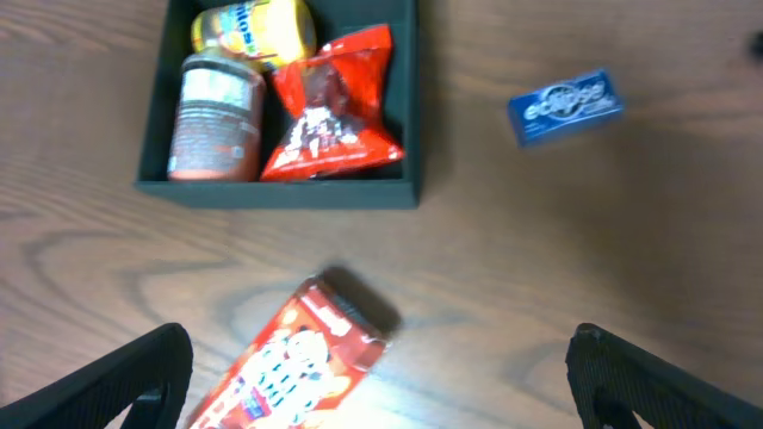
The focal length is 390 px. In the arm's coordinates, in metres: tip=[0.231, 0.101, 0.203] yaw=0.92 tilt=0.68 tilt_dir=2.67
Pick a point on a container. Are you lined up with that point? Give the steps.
Container: pixel (383, 188)
Where the gripper would land, going straight down: (419, 323)
Offset right in the image: about -0.019 m
Offset up in the image: about 0.087 m
Image right, in the arm's axes = (cos(yaw), sin(yaw)) = (cos(0.92), sin(0.92)) = (0.606, 0.796)
Image up, in the arm's axes = (-sin(yaw), cos(yaw)) = (-0.796, 0.606)
Move = offset right * image right + offset up * image up = -0.019 * (0.606, 0.796) + 0.087 * (-0.796, 0.606) = (-0.081, 0.038) m
Goal = tip + move = (0.231, 0.101) + (-0.081, 0.038) = (0.150, 0.139) m
Length of the move = sqrt((-0.081)^2 + 0.038^2) = 0.089 m
Lined up (within 0.02 m)? 0.089 >= 0.02, so no
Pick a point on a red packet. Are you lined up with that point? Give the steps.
Red packet: pixel (314, 352)
Where the gripper would land, going straight down: (419, 323)
Offset right in the image: about -0.070 m
Offset up in the image: about -0.018 m
Image right, in the arm's axes = (cos(yaw), sin(yaw)) = (cos(0.92), sin(0.92)) = (0.606, 0.796)
Image up, in the arm's axes = (-sin(yaw), cos(yaw)) = (-0.796, 0.606)
Move = offset right * image right + offset up * image up = -0.070 * (0.606, 0.796) + (-0.018) * (-0.796, 0.606) = (-0.028, -0.067) m
Goal = tip + move = (0.231, 0.101) + (-0.028, -0.067) = (0.203, 0.034) m
Length of the move = sqrt((-0.028)^2 + (-0.067)^2) = 0.073 m
Lined up (within 0.02 m)? 0.073 >= 0.02, so no
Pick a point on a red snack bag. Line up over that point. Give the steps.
Red snack bag: pixel (329, 85)
Where the gripper would land, going straight down: (419, 323)
Offset right in the image: about -0.062 m
Offset up in the image: about 0.175 m
Image right, in the arm's axes = (cos(yaw), sin(yaw)) = (cos(0.92), sin(0.92)) = (0.606, 0.796)
Image up, in the arm's axes = (-sin(yaw), cos(yaw)) = (-0.796, 0.606)
Move = offset right * image right + offset up * image up = -0.062 * (0.606, 0.796) + 0.175 * (-0.796, 0.606) = (-0.177, 0.057) m
Goal = tip + move = (0.231, 0.101) + (-0.177, 0.057) = (0.054, 0.158) m
Length of the move = sqrt((-0.177)^2 + 0.057^2) = 0.186 m
Lined up to begin with (within 0.02 m)? 0.186 >= 0.02, so no
